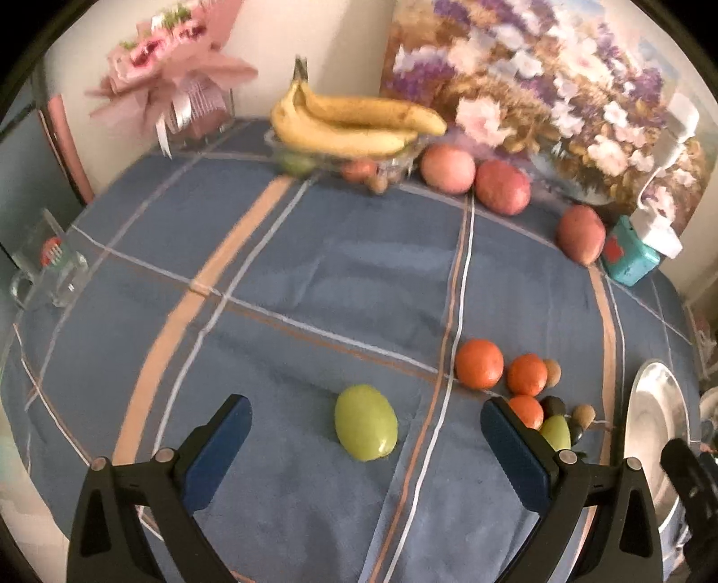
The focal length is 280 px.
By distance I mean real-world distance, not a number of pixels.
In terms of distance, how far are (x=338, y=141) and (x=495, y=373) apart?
26.4cm

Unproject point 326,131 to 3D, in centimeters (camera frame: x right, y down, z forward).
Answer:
(-4.1, -20.1, 25.3)

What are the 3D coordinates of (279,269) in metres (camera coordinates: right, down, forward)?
(-0.073, -0.039, 0.231)

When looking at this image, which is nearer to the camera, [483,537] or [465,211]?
[483,537]

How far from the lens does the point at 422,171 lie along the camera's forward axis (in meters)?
0.299

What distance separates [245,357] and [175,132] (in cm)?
34.0

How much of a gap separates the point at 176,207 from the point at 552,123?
0.499m

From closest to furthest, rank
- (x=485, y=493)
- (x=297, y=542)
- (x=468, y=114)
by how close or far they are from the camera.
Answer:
(x=297, y=542) → (x=485, y=493) → (x=468, y=114)

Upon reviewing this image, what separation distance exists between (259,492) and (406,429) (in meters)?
0.110

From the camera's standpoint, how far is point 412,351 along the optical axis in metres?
0.205

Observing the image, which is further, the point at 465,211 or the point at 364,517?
the point at 465,211

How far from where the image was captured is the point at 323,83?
13.24 inches

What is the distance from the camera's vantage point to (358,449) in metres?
0.146

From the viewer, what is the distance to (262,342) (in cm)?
19.8

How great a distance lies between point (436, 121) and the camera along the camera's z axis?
0.240m

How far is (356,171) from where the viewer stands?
278 millimetres

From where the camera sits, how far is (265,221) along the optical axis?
0.852 feet
